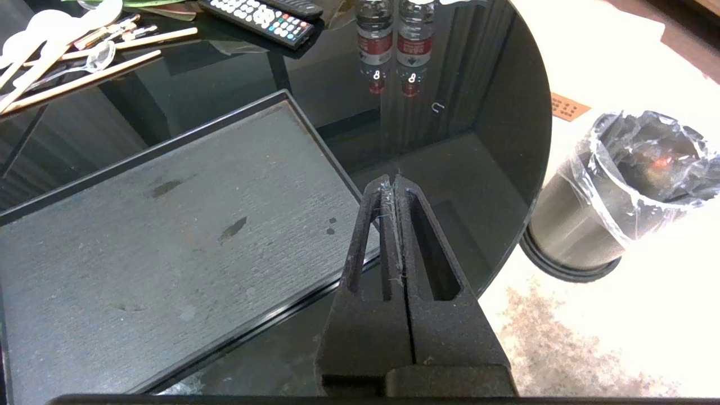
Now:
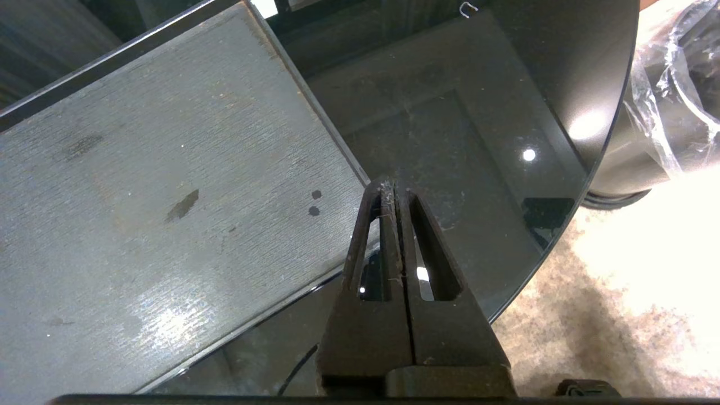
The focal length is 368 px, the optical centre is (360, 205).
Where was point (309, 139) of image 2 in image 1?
[327, 184]
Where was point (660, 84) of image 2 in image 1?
[590, 166]
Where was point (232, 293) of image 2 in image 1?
[267, 288]
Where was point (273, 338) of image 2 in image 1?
[296, 323]
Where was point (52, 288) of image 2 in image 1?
[130, 284]
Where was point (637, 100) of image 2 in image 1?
[577, 178]
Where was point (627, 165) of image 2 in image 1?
[585, 235]
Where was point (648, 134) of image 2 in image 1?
[589, 202]
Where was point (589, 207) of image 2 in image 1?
[566, 280]
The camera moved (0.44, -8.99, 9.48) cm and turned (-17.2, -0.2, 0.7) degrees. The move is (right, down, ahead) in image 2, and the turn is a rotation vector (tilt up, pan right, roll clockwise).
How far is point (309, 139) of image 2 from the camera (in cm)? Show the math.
Same point in image 1: (327, 184)
Lens distortion: small
With the camera's turn undone = (327, 184) rotated by (17.2, 0.2, -0.7) degrees = (325, 68)
Shift in y = 68 − 139 = -71 px
Pixels from centre = 68 − 205 = -137 px
Depth = (focal length × move down − pixels from centre × move ahead) / shift = (368 × (-8.99) − (-137) × 9.48) / (-71) = (-3308.32 − (-1298.76)) / (-71) = -2009.56 / (-71) = 28.3 cm
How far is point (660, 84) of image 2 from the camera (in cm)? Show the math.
Same point in image 1: (590, 166)
Lens distortion: small
With the camera's turn undone = (590, 166) rotated by (17.2, 0.2, -0.7) degrees = (610, 43)
Shift in x = 610 − 660 = -50 px
Pixels from centre = 610 − 360 = 250 px
Depth = (focal length × move right − pixels from centre × move ahead) / shift = (368 × 0.44 − 250 × 9.48) / (-50) = (161.92 − 2370) / (-50) = -2208.08 / (-50) = 44.2 cm
